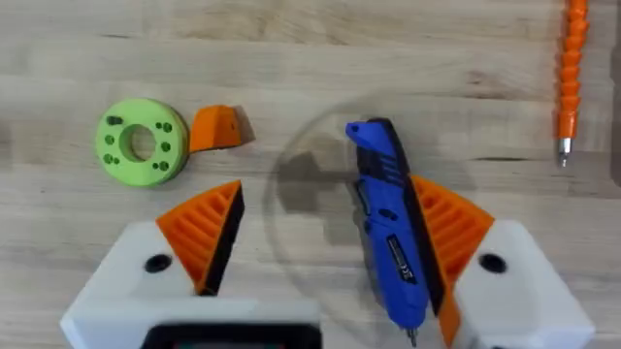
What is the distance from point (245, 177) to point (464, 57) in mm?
249

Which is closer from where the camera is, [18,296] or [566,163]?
[566,163]

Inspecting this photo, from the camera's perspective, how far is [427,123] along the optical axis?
0.355 m

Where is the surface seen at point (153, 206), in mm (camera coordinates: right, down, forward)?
(-171, 39, 377)

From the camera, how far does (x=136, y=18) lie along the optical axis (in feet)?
1.179

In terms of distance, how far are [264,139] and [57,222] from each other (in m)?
0.245

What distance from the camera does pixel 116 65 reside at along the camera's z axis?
36.5 centimetres

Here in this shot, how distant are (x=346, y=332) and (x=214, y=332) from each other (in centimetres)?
30.7

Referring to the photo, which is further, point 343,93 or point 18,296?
point 18,296

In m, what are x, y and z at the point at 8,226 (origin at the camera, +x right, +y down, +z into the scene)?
(-0.335, 0.063, 0.388)

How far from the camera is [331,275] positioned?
0.375 m

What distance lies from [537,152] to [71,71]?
481 mm

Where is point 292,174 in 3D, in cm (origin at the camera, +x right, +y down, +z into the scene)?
(-2.3, 0.6, 36.7)

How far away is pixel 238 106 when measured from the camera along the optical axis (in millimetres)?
362

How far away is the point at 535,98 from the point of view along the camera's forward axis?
347 millimetres

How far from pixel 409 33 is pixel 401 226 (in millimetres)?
187

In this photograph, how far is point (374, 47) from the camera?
350 millimetres

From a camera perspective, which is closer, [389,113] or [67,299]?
[389,113]

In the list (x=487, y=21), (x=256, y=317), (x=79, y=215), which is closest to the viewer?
(x=256, y=317)

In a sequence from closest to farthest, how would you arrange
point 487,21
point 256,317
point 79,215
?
1. point 256,317
2. point 487,21
3. point 79,215

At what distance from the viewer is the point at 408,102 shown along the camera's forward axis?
1.160 ft

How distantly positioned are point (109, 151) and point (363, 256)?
27.8 centimetres

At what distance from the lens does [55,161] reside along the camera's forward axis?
0.378m
